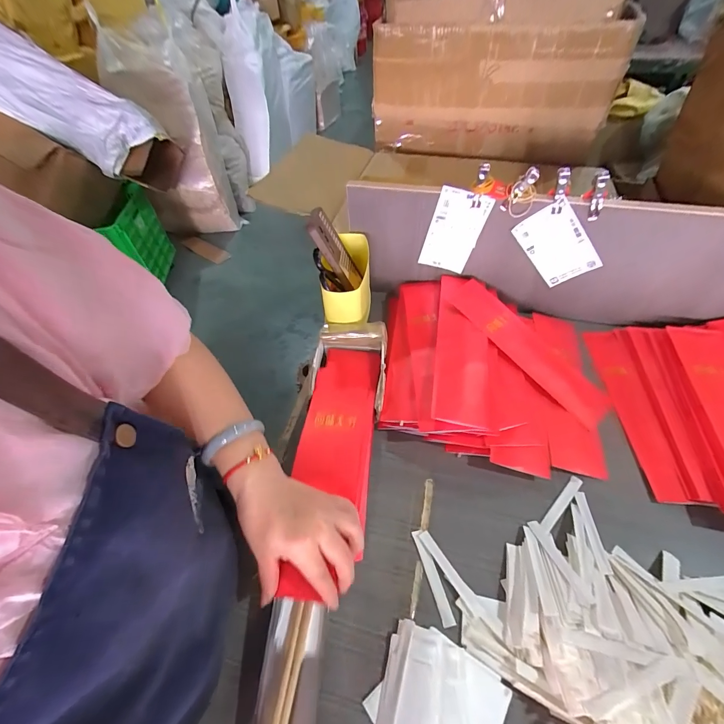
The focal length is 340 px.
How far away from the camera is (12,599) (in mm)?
162

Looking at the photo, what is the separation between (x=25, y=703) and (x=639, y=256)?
0.710 meters

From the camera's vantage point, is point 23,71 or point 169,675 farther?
point 23,71

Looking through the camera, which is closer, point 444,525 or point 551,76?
point 444,525

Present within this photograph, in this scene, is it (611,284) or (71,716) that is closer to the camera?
(71,716)

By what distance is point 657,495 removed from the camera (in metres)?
0.418

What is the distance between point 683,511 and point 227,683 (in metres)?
0.528

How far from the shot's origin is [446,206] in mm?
498

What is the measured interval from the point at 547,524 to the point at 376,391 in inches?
10.13

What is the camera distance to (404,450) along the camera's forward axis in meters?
0.463

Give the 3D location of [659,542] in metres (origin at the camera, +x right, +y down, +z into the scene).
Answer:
(0.334, 0.203, 0.387)

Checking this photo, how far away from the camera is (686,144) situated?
542 mm

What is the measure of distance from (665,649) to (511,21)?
0.966 m

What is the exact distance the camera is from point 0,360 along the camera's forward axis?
172mm

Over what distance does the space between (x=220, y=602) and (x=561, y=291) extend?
0.615 metres

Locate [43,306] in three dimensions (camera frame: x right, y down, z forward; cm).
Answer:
(-19.0, -3.3, 20.5)

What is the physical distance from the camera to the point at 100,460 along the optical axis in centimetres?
20.2

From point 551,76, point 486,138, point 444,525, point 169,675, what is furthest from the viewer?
point 486,138

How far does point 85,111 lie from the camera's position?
49.40 inches

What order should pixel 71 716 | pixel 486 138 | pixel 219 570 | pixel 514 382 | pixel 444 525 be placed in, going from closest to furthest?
pixel 71 716 < pixel 219 570 < pixel 444 525 < pixel 514 382 < pixel 486 138

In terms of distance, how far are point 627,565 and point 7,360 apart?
54.7 centimetres

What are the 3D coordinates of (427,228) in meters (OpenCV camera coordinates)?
(0.102, -0.207, 0.534)

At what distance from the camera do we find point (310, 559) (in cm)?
30.9
